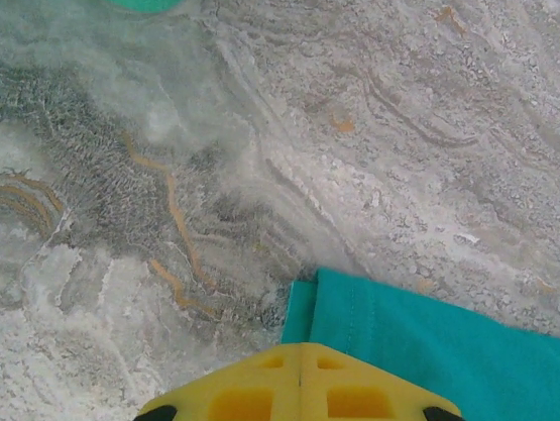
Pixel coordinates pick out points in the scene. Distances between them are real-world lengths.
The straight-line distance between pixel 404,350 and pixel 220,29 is 13.6 cm.
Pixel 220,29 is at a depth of 14.5 cm.
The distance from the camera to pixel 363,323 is 14.4 cm.
